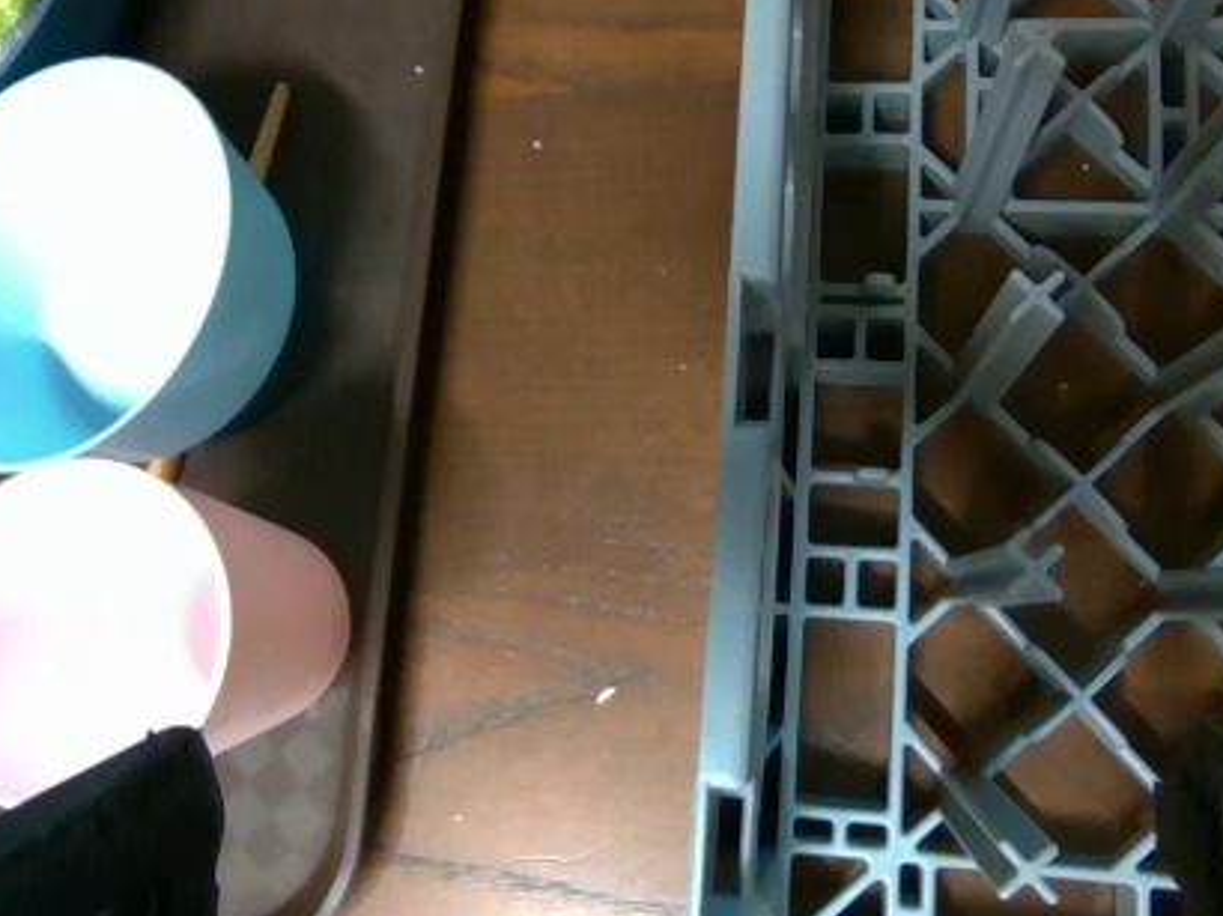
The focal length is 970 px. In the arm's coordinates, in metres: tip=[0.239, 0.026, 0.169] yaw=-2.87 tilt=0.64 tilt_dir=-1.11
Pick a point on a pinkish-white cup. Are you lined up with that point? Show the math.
Pinkish-white cup: at (126, 613)
Where the gripper would land if lowered straight down: (738, 737)
Gap right in the image ≈ -0.170 m
Gap up in the image ≈ 0.022 m
Image right, in the arm's axes = (cos(yaw), sin(yaw)) = (cos(-2.87), sin(-2.87)) = (-0.963, -0.268)
Image up, in the arm's axes = (-sin(yaw), cos(yaw)) = (0.268, -0.963)
Move = gap right × image right + gap up × image up = -0.170 × (-0.963, -0.268) + 0.022 × (0.268, -0.963) = (0.170, 0.024) m
Goal = tip + move = (0.239, 0.026) + (0.170, 0.024) = (0.409, 0.050) m
Length of the move = √(0.170² + 0.024²) = 0.172 m
Lined up (within 0.02 m)? 0.172 ≥ 0.02, so no
